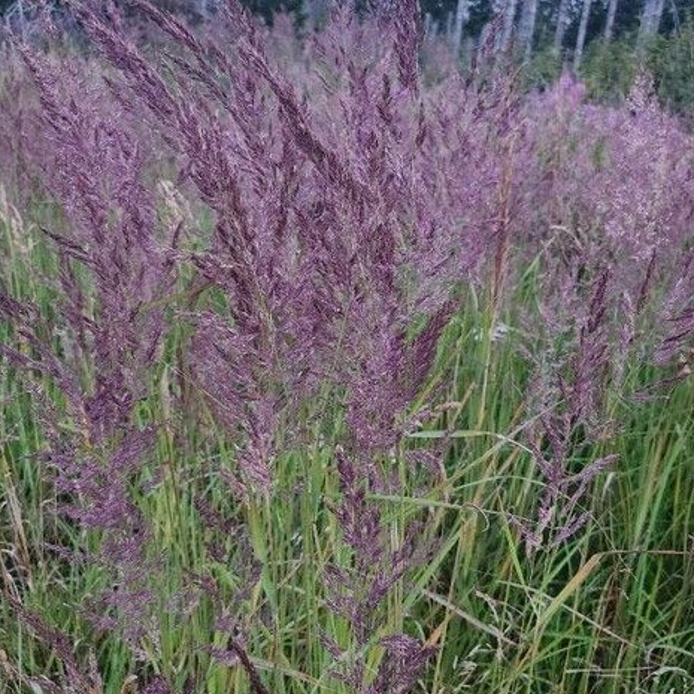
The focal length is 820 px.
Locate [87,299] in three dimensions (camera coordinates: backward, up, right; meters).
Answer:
(-1.59, 0.09, -0.50)

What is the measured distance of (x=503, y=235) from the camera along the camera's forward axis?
1348mm

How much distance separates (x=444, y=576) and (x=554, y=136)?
367 cm

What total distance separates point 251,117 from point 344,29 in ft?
0.90

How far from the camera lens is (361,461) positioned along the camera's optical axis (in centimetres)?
86

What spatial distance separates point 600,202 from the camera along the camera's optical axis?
5.70 feet

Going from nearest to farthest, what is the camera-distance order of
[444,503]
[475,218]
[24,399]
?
[444,503] → [475,218] → [24,399]

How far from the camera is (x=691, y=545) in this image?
1622 millimetres

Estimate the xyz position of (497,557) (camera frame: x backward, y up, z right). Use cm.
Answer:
(-154, -40, 28)

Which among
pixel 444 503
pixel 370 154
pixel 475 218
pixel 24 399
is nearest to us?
pixel 370 154

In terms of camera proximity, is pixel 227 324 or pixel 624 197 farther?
pixel 624 197

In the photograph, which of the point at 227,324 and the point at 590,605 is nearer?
the point at 227,324

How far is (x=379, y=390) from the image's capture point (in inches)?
32.1

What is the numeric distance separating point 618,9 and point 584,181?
3638 centimetres

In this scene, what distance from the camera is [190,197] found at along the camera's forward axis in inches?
85.7

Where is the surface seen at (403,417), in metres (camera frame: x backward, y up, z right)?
(-0.96, -0.08, 0.07)

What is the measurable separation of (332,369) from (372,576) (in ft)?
0.74

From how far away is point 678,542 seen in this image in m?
1.68

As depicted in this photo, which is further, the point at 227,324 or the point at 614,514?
the point at 614,514

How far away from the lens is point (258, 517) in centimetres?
103

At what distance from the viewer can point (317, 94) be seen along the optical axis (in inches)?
127

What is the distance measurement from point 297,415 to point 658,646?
0.85m

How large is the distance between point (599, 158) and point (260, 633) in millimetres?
4468
